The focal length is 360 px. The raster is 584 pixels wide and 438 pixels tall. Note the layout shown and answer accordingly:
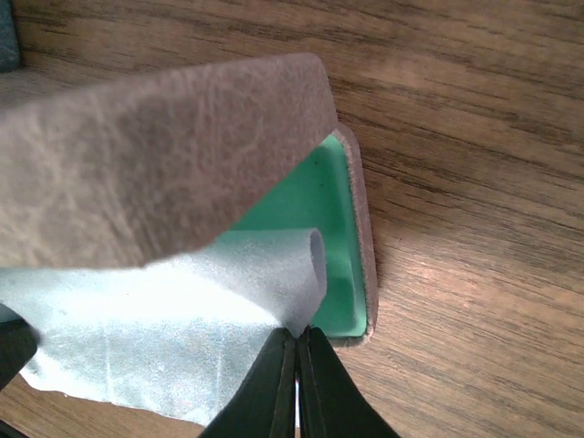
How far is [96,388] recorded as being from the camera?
0.138 meters

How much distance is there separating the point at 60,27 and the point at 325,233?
0.121 m

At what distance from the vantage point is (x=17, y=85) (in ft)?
0.479

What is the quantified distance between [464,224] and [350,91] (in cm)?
5.0

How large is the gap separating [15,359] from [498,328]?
17.0 cm

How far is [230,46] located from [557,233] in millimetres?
107

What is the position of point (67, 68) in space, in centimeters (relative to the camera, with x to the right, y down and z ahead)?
(-8.5, -5.7, 13.4)

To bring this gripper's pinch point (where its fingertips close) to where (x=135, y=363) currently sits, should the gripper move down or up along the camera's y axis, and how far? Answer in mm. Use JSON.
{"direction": "down", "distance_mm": 18}

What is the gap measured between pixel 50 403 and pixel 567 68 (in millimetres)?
342

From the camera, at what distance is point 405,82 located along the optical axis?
0.308 feet

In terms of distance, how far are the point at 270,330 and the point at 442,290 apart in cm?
5.6

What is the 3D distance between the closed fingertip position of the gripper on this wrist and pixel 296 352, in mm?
14

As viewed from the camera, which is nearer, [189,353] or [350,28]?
[350,28]

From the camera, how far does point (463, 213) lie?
10.1 cm

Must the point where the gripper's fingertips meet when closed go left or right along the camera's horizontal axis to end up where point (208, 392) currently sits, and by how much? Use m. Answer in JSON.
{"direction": "left", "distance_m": 0.029}

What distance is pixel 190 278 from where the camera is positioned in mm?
113

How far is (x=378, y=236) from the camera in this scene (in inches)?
4.47

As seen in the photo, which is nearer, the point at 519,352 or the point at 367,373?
the point at 519,352

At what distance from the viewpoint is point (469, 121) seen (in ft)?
0.302

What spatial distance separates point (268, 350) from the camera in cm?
7.7

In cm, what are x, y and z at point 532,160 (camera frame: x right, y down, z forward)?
(6.2, -1.5, 9.0)

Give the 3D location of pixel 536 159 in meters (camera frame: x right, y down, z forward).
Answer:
(0.063, -0.015, 0.090)

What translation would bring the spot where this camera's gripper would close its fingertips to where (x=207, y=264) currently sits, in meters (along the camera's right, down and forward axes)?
(-0.027, -0.021, 0.013)

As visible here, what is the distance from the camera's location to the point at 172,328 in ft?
0.397
